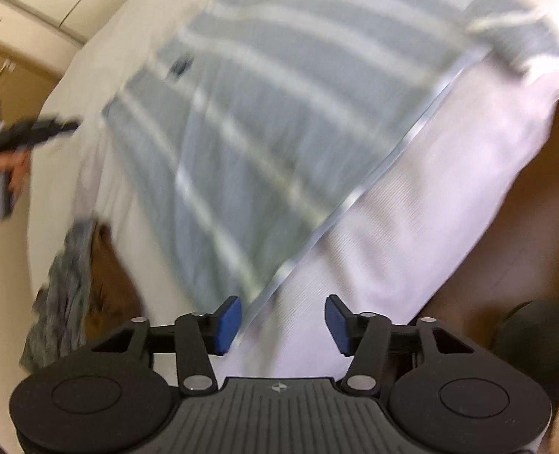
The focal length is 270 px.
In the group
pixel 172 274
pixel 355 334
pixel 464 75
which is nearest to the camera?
pixel 355 334

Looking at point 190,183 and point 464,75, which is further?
point 190,183

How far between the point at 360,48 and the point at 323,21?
0.069 m

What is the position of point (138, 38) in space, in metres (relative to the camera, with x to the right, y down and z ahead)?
(-0.337, -0.459, 0.473)

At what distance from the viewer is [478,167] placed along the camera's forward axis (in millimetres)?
174

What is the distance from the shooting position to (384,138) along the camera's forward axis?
0.187m

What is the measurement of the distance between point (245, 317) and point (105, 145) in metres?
0.403

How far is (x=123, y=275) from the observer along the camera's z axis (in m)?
0.263

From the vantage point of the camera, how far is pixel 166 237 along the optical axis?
265mm

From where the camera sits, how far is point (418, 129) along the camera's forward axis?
17.9 centimetres

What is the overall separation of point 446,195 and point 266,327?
0.170 metres

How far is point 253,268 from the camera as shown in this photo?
213 millimetres

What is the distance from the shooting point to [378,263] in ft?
0.597

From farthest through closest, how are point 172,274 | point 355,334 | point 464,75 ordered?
1. point 172,274
2. point 464,75
3. point 355,334

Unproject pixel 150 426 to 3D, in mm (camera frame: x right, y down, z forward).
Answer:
(-26, 40, 39)

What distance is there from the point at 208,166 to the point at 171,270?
0.363 ft

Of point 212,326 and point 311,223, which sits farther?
point 311,223

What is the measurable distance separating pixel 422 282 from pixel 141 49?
655 millimetres

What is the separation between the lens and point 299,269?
198 mm

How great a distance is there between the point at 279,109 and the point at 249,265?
0.143m

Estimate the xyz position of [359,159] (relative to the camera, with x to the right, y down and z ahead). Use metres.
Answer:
(0.059, -0.051, 0.193)

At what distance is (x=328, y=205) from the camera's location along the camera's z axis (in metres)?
0.197

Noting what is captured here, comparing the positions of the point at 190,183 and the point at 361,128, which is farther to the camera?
the point at 190,183
